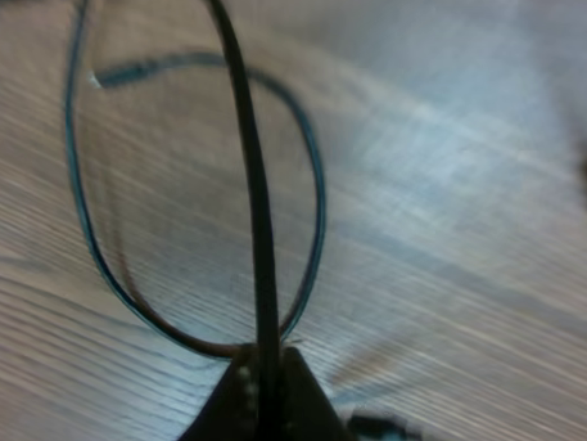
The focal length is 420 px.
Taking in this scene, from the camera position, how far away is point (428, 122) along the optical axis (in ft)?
0.677

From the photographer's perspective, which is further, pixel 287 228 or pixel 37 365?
pixel 37 365

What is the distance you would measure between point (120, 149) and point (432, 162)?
161mm

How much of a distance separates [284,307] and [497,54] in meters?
0.163

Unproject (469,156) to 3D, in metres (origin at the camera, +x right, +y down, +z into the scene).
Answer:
(0.086, -0.031, 0.208)

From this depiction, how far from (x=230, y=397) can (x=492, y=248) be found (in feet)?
0.611

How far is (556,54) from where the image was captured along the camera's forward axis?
19.9 cm

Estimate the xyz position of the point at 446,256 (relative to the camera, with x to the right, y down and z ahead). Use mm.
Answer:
(78, 18, 218)

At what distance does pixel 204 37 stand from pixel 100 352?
18.5cm

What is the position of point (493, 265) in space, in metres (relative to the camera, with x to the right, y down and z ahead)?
(0.102, 0.023, 0.218)

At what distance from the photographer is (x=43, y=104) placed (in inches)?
8.43

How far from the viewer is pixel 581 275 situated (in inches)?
8.54

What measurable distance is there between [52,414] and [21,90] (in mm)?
192

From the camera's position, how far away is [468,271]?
219mm

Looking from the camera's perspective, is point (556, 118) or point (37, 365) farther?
point (37, 365)

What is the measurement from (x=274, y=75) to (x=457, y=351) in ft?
0.569

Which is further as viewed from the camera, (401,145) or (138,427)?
(138,427)

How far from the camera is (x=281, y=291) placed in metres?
0.226

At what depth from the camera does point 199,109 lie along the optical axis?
8.30 inches

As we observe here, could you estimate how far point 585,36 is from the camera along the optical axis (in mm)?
197

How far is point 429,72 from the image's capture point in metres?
0.202
